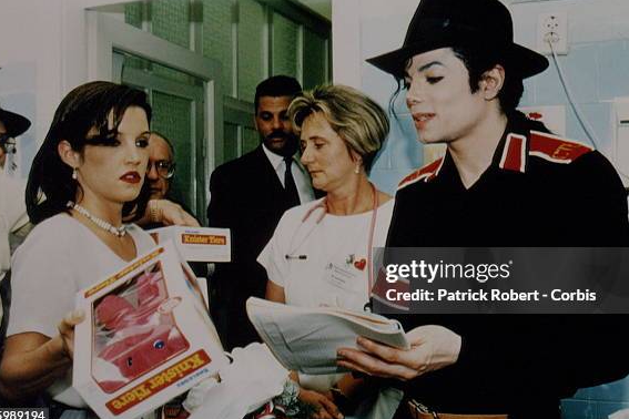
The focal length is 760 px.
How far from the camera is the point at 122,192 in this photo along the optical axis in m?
2.47

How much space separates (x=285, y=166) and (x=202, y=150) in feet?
0.92

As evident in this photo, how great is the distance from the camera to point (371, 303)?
91.4 inches

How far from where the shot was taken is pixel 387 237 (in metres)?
2.35

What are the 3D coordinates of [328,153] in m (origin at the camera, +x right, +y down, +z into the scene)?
(0.05, -0.18, 2.38)

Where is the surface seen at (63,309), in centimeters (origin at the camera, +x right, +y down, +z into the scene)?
(-80, 32, 241)

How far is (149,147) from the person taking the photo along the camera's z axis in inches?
96.7

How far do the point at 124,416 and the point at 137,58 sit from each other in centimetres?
115

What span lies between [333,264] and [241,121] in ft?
1.82

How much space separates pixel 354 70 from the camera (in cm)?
240

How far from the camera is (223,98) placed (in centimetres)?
245

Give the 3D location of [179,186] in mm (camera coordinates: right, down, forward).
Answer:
(-440, -74, 2457)

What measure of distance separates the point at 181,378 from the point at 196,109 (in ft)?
2.83

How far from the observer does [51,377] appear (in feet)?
7.95

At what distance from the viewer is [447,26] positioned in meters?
2.31

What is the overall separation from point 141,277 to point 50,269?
1.02 ft

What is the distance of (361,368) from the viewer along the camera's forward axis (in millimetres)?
2294

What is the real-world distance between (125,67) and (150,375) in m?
1.00
